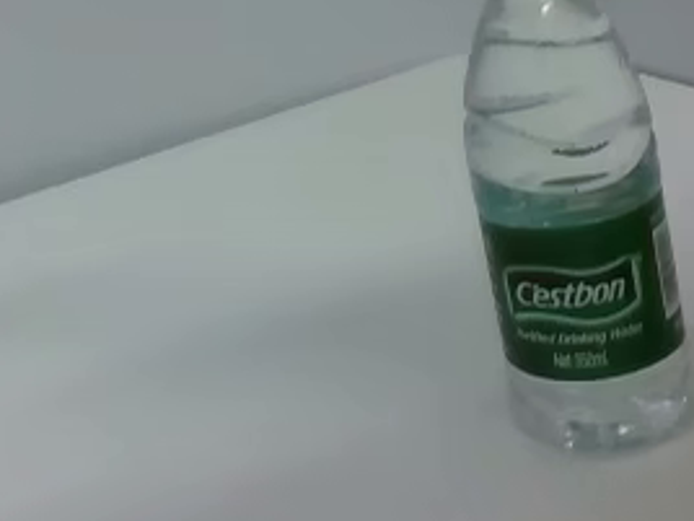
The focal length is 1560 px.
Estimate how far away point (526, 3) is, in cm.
48.3
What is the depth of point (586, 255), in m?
0.492
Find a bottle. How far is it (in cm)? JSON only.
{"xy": [560, 128], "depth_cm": 48.5}
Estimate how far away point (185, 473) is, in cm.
56.6
